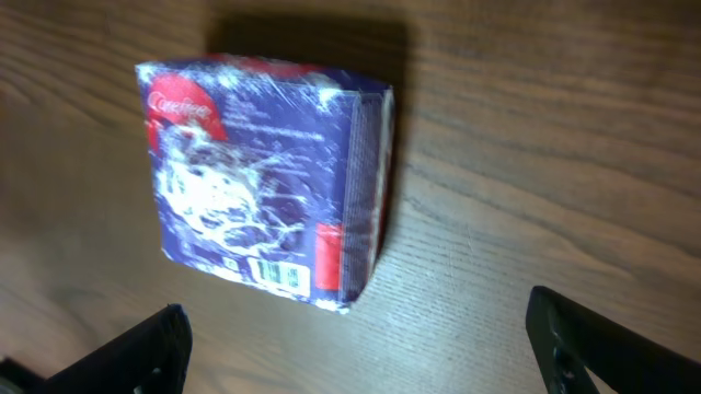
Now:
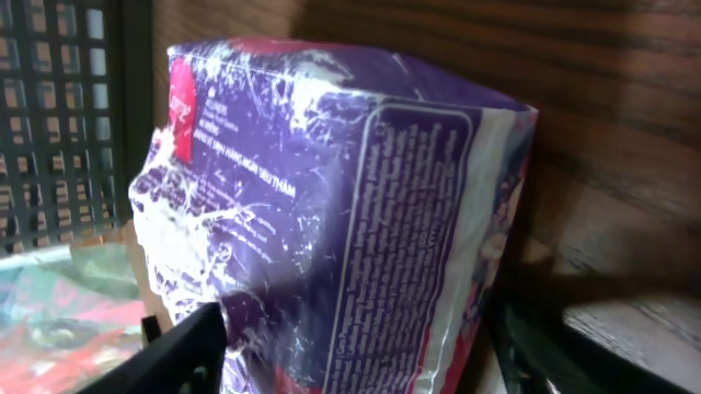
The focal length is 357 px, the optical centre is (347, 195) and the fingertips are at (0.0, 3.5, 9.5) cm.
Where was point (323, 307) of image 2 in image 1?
[341, 183]
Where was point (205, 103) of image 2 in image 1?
[225, 102]
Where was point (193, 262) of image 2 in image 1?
[247, 195]
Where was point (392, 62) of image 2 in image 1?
[343, 74]
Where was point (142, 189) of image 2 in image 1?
[193, 162]
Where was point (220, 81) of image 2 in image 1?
[241, 89]
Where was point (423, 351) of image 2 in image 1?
[373, 199]
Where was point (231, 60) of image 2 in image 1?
[249, 77]
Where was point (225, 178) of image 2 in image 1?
[261, 142]
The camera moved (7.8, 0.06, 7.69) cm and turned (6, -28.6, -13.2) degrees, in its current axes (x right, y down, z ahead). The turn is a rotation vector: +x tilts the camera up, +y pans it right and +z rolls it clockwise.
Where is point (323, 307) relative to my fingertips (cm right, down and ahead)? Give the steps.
Same point in image 1: (341, 183)
Lens distortion: small
Without the rotation = (341, 183) rotated by (-6, 28.6, 13.2) degrees = (531, 243)
Disparity in x = 531 - 323 = 208 px
Pixels from centre = 531 - 347 = 184 px
Depth = (focal length * move right - pixels from centre * move ahead) / disparity = (357 * 7.8 - 184 * 7.69) / 208 = (2784.6 - 1414.96) / 208 = 1369.64 / 208 = 6.6 cm
Right of the camera = (x - centre x) * depth / focal length = (323 - 347) * 6.6 / 357 = -0.4 cm
Down from the camera = (y - centre y) * depth / focal length = (307 - 195) * 6.6 / 357 = 2.1 cm
From the fingertips = (right, down, depth) - fingertips = (-0.4, 2.1, 6.6) - (0.0, 3.5, 9.5) = (-0.4, -1.4, -2.9) cm
Between the fingers? no
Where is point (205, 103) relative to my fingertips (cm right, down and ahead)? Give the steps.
Same point in image 1: (225, 102)
Lens distortion: small
Without the rotation = (225, 102) rotated by (-6, 28.6, 13.2) degrees = (426, 140)
Disparity in x = 426 - 205 = 221 px
Pixels from centre = 426 - 347 = 79 px
Depth = (focal length * move right - pixels from centre * move ahead) / disparity = (357 * 7.8 - 79 * 7.69) / 221 = (2784.6 - 607.51) / 221 = 2177.09 / 221 = 9.9 cm
Right of the camera = (x - centre x) * depth / focal length = (205 - 347) * 9.9 / 357 = -3.9 cm
Down from the camera = (y - centre y) * depth / focal length = (103 - 195) * 9.9 / 357 = -2.6 cm
From the fingertips = (right, down, depth) - fingertips = (-3.9, -2.6, 9.9) - (0.0, 3.5, 9.5) = (-3.9, -6.1, 0.4) cm
Between the fingers? no
